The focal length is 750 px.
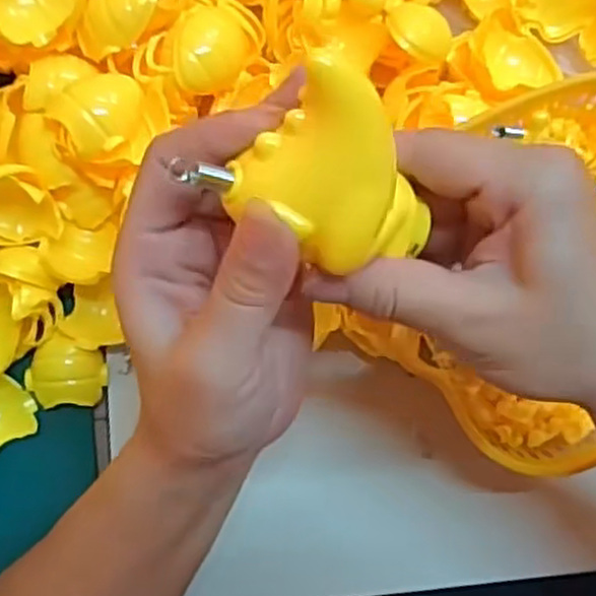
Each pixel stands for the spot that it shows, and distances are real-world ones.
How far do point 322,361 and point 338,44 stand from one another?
16.7cm

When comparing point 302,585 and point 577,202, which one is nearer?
point 577,202

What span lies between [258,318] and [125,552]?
4.69 inches

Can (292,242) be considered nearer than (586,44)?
Yes

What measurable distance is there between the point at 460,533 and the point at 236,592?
12.2cm

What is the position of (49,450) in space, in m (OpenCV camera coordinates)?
(-0.127, 0.078, 0.384)

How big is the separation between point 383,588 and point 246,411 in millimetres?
201

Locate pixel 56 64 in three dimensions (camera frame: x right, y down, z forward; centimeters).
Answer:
(-11.4, -11.0, 35.9)

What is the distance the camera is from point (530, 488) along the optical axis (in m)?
0.39

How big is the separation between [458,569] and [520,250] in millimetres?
226

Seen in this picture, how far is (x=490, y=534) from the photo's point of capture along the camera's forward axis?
39.2 cm

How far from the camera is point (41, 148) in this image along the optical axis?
14.01 inches

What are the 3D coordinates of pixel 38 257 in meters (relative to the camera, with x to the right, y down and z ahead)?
(-0.125, -0.019, 0.363)

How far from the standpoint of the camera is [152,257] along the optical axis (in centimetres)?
24.1

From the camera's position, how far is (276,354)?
252mm

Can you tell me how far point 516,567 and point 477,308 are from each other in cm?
21.8

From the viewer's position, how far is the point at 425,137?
23.6 centimetres

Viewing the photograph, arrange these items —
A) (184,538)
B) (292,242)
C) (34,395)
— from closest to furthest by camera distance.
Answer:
(292,242), (184,538), (34,395)

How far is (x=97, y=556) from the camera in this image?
0.28 meters

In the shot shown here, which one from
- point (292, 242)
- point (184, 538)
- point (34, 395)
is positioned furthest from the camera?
point (34, 395)

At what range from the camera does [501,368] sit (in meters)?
0.24

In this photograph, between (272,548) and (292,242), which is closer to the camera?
(292,242)

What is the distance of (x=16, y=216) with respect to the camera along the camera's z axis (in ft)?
1.19
